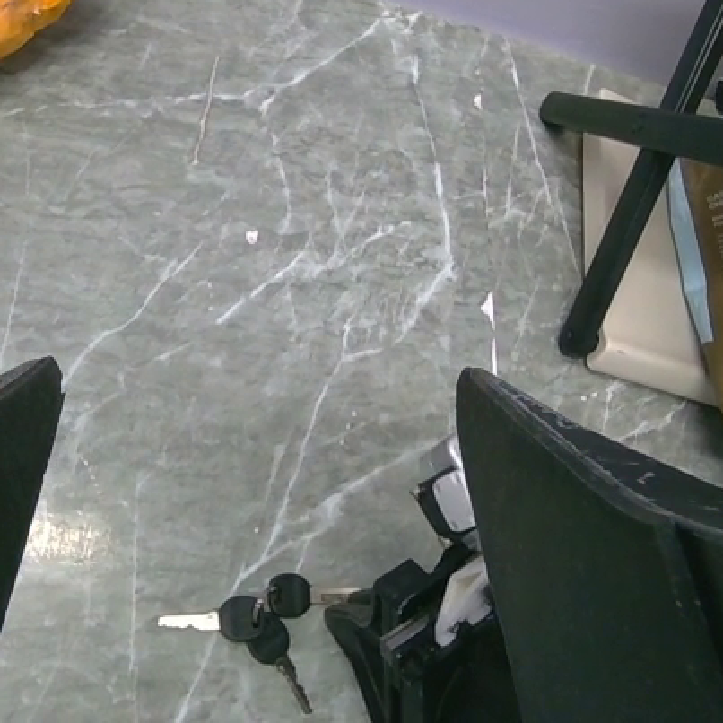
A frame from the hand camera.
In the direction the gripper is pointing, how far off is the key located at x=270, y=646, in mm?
About 10 millimetres.

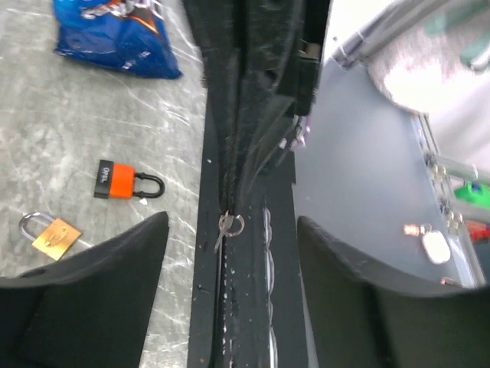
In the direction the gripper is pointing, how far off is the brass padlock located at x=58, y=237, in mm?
About 77 millimetres.

